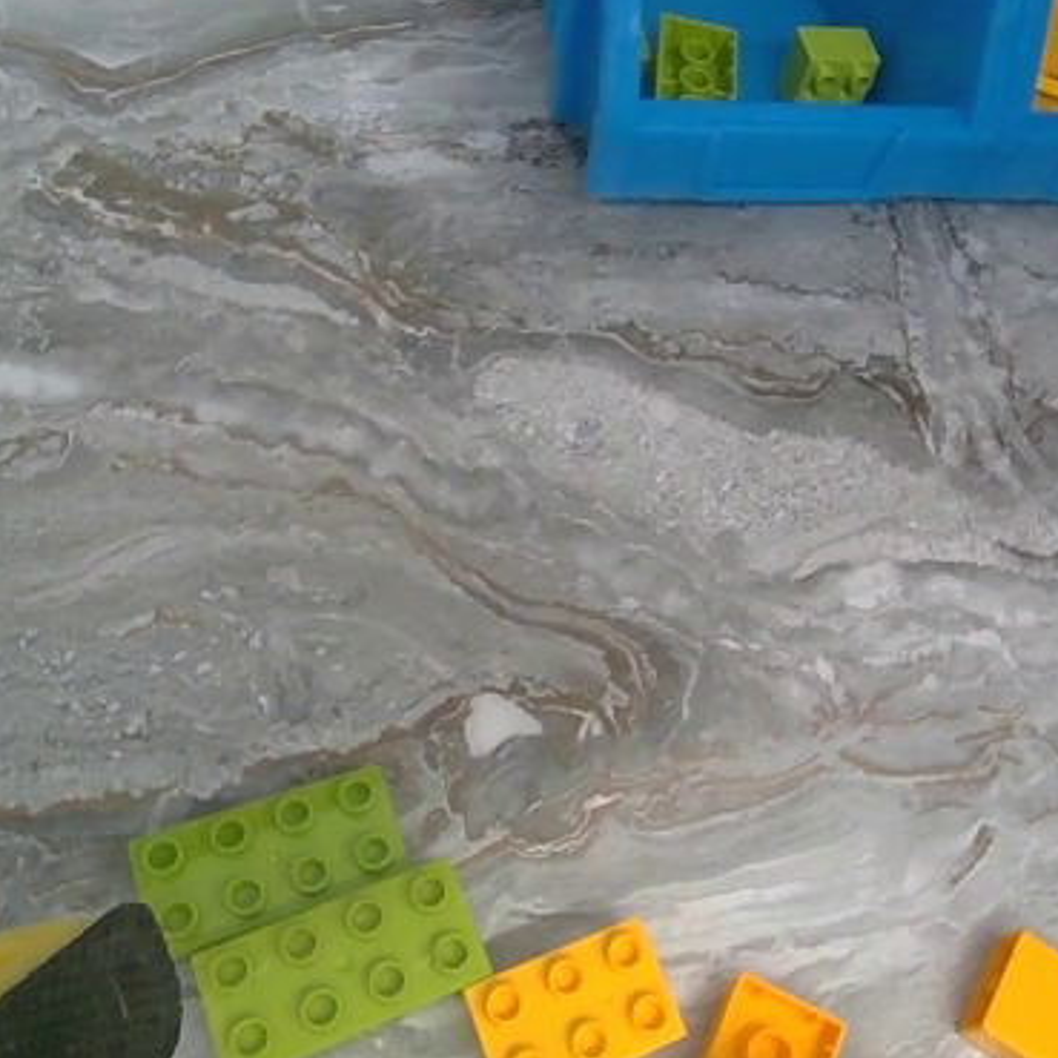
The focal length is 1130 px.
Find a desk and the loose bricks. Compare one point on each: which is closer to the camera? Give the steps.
Desk: pixel (623, 445), depth ≈ 38.2 cm
Loose bricks: pixel (580, 1013), depth ≈ 27.7 cm
Compare the depths: 27.7 < 38.2
Answer: loose bricks
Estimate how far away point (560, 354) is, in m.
0.393
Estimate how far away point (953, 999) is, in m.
0.320
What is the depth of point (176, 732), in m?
0.304
